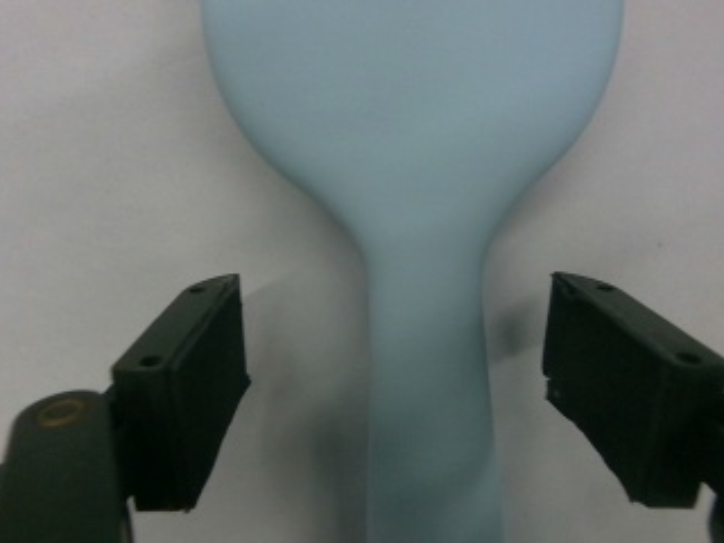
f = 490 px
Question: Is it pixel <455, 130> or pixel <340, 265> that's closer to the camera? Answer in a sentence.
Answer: Pixel <455, 130> is nearer the lens.

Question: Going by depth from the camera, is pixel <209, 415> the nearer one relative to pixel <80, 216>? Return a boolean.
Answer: true

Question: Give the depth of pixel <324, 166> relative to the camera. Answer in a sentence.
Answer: It's about 7.5 centimetres away.

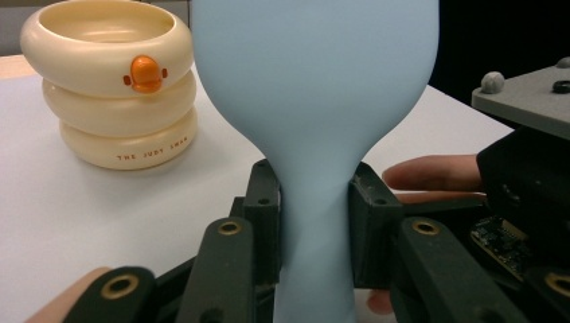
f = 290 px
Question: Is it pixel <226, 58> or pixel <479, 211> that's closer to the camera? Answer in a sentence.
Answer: Pixel <226, 58> is nearer the lens.

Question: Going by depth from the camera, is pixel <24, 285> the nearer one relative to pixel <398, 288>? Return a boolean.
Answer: false

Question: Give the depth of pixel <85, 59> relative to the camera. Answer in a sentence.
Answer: It's about 16.4 centimetres away.

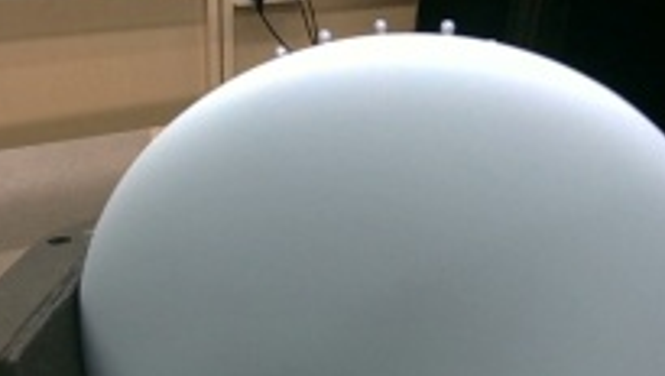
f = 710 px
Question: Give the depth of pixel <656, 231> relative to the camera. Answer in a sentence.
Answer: It's about 7.4 centimetres away.

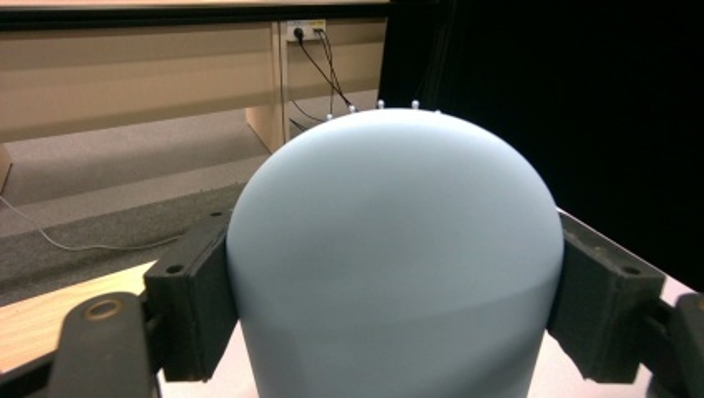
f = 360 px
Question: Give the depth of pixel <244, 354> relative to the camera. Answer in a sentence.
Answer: It's about 31.5 centimetres away.

